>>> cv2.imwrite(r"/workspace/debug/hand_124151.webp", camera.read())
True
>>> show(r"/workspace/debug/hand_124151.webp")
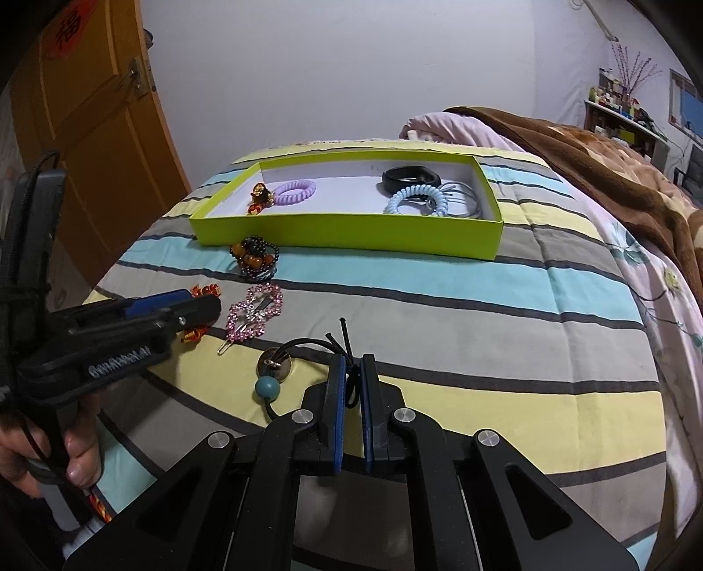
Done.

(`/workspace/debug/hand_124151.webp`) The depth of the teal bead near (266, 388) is 13 cm.
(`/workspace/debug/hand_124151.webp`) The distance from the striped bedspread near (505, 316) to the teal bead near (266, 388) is 14 cm.
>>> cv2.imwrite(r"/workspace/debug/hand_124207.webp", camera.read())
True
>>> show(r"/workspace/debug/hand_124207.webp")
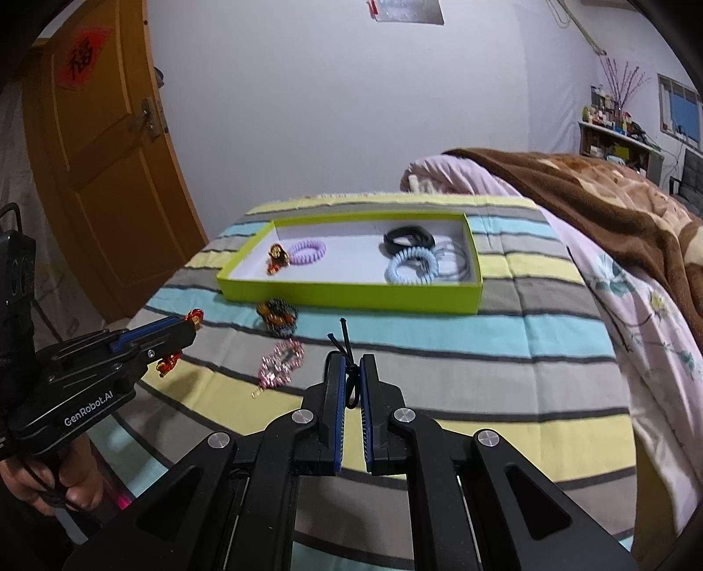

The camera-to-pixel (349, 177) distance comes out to 133 cm.
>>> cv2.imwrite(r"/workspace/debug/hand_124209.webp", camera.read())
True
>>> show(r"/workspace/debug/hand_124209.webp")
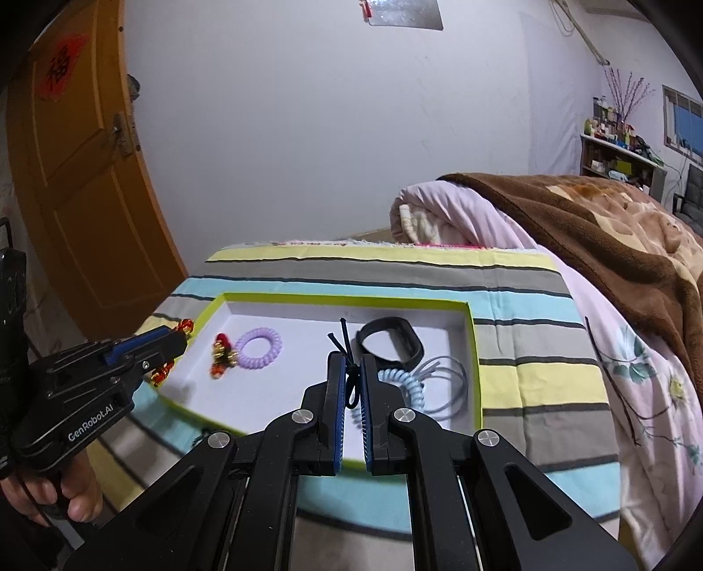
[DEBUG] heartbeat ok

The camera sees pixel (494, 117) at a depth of 111 cm.
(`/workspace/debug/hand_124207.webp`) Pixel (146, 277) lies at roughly 110 cm from the camera.
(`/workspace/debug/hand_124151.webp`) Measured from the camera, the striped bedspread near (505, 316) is 15 cm away.
